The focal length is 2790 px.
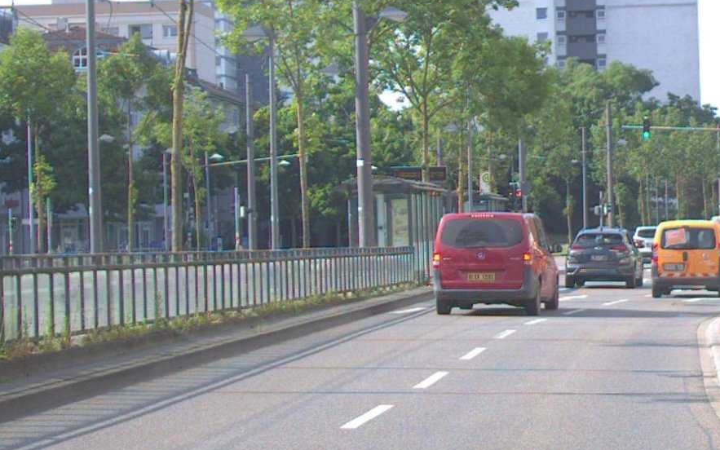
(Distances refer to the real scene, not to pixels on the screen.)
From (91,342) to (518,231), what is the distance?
2159cm

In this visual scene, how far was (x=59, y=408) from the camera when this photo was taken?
75.0 ft

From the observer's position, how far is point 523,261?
4944cm

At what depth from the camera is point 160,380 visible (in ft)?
87.4

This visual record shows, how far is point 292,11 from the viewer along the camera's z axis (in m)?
45.8

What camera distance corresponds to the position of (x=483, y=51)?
75.4 meters

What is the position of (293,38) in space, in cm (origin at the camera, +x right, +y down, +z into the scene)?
(-107, -300, 4551)

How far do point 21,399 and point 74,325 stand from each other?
4915 mm

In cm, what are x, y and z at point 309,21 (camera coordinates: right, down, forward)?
(-92, -372, 5171)

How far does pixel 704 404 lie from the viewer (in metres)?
23.1

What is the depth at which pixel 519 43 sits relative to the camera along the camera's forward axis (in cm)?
7609

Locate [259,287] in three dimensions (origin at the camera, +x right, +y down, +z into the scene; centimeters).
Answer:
(-144, 90, 4030)

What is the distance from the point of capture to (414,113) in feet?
253

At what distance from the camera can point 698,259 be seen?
2384 inches
